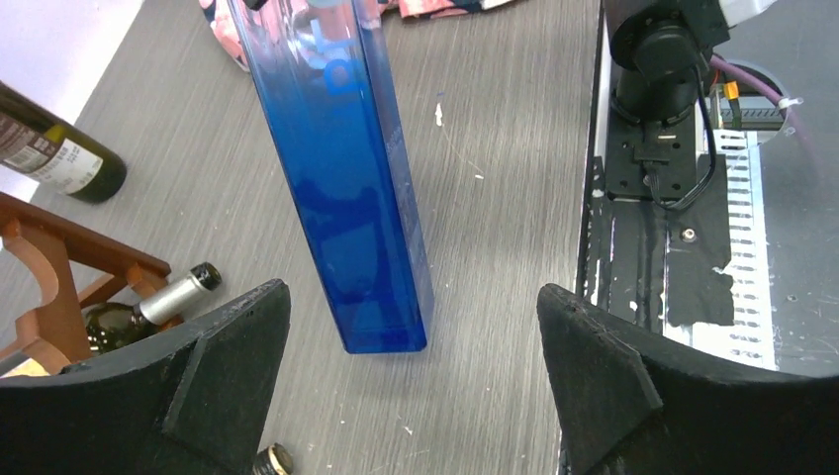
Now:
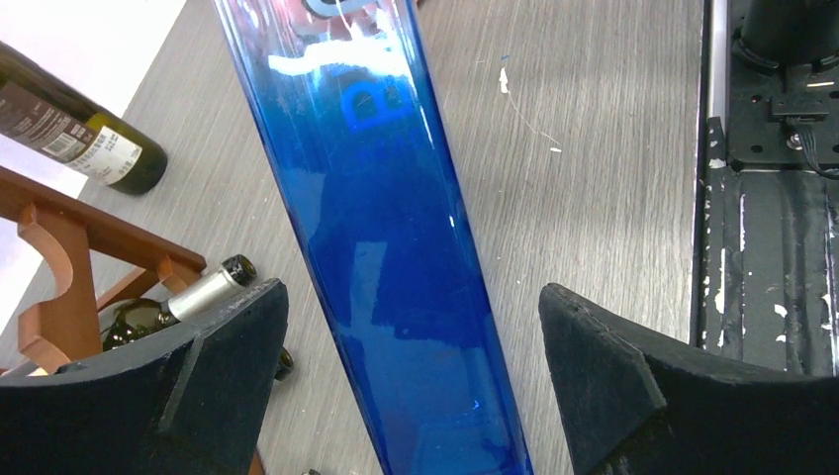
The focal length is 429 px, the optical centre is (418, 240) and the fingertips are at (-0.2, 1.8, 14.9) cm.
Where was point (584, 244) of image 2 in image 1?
[498, 255]
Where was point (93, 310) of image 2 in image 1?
[79, 314]
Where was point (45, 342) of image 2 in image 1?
[44, 342]
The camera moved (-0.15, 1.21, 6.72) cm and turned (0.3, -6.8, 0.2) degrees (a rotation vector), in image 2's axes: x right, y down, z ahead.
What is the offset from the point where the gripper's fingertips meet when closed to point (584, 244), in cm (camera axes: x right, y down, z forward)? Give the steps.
Same point in image 1: (498, 255)
Lens distortion: small
With the camera's turn undone = (498, 255) rotated by (-0.3, 6.8, -0.2) degrees = (552, 257)
Shift in x = 552 − 584 = -32 px
Pixels from centre = 552 − 418 = 134 px
Depth = (focal length × move right − pixels from centre × move ahead) ÷ shift = (429 × (-0.15) − 134 × 6.72) ÷ (-32) = (-64.35 − 900.48) ÷ (-32) = -964.83 ÷ (-32) = 30.2 cm
Right of the camera = (x − centre x) × depth ÷ focal length = (584 − 418) × 30.2 ÷ 429 = 11.7 cm
Down from the camera = (y − centre y) × depth ÷ focal length = (244 − 240) × 30.2 ÷ 429 = 0.3 cm
From the fingertips = (right, down, depth) − fingertips = (11.7, 0.3, 30.2) − (-0.2, 1.8, 14.9) = (11.9, -1.5, 15.3) cm
Would the fingertips close on that exact spot? no
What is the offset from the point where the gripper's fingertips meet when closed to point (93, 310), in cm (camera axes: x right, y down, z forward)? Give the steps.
Same point in image 1: (79, 314)
Lens distortion: small
With the camera's turn undone = (79, 314) rotated by (-0.3, 6.8, -0.2) degrees = (155, 311)
Shift in x = 155 − 93 = 62 px
Pixels from centre = 155 − 418 = -263 px
Depth = (focal length × move right − pixels from centre × move ahead) ÷ shift = (429 × (-0.15) − (-263) × 6.72) ÷ 62 = (-64.35 − (-1767.36)) ÷ 62 = 1703.01 ÷ 62 = 27.5 cm
Right of the camera ≈ -21.2 cm
Down from the camera ≈ 4.6 cm
From the fingertips = (right, down, depth) − fingertips = (-21.2, 4.6, 27.5) − (-0.2, 1.8, 14.9) = (-21.0, 2.8, 12.6) cm
Would the fingertips close on that exact spot? no
